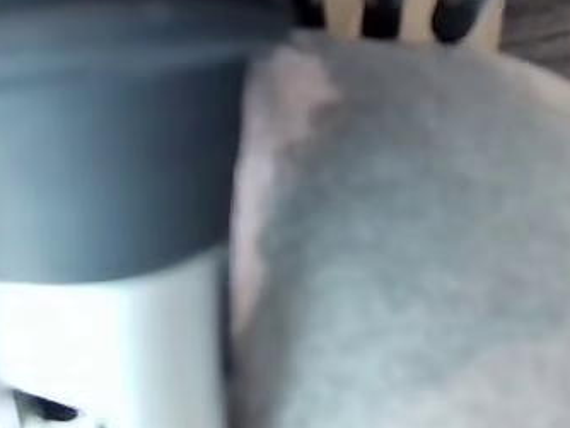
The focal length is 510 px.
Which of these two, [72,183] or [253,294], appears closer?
[72,183]

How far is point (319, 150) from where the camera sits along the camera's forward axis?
0.089 metres

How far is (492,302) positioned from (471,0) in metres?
0.074

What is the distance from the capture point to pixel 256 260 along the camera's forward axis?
0.084 m

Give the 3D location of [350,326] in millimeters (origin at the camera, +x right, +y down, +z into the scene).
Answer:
(10, 16, 76)

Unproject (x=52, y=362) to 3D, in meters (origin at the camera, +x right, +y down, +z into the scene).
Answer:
(-0.028, 0.018, 0.065)

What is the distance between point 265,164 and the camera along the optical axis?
8.9 centimetres

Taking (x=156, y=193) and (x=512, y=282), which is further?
(x=512, y=282)

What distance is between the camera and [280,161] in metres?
0.089

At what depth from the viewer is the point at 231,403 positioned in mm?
76

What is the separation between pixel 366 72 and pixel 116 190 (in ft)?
0.195

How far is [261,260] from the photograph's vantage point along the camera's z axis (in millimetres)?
84

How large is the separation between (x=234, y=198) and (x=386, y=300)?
0.029 meters

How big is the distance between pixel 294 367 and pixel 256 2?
5.1 cm

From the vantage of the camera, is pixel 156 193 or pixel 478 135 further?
pixel 478 135

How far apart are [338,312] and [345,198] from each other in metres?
0.020

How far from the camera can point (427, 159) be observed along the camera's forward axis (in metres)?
0.091

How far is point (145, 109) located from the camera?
0.161 feet

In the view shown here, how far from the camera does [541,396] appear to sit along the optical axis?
0.234 feet

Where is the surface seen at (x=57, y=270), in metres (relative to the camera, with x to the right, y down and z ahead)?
(-0.024, 0.006, 0.056)

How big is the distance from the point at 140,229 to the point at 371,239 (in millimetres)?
41
